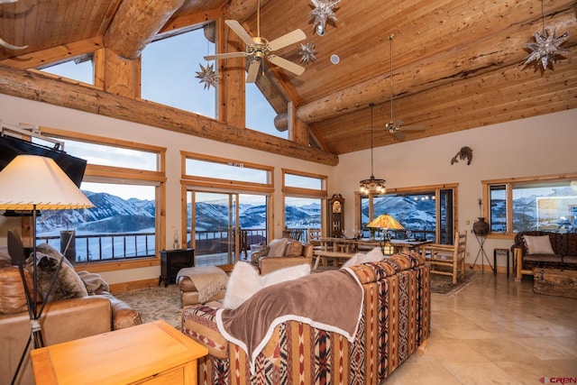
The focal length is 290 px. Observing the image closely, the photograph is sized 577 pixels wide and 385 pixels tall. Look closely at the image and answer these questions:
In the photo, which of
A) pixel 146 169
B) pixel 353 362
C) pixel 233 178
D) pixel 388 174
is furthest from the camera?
pixel 388 174

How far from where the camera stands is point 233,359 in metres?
1.65

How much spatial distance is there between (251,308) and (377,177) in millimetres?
7734

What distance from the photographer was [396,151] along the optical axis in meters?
8.37

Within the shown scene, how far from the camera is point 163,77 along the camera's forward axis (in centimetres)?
587

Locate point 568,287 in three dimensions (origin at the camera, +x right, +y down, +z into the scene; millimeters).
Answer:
(4329, 1464, 4531)

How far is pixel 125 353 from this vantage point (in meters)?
1.38

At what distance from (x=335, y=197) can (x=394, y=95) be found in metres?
3.70

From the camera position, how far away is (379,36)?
237 inches

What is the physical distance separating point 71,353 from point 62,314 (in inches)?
37.4

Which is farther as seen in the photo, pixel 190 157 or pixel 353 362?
pixel 190 157

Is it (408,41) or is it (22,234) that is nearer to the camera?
(22,234)

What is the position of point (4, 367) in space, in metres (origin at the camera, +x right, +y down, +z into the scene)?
(-1.89, 1.16, 1.95)

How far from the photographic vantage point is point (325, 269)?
7016mm

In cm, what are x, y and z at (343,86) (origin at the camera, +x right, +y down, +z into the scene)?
(136, -266, 732)

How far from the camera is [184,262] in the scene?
5578 millimetres

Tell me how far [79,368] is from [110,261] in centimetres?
451

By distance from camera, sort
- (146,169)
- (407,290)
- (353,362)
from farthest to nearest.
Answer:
(146,169), (407,290), (353,362)

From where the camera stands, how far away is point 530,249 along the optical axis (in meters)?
5.62

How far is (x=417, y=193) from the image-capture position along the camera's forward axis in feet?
26.5

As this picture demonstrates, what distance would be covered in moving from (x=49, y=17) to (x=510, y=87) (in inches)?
317

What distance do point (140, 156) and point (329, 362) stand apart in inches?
202

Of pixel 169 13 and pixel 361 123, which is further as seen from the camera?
pixel 361 123
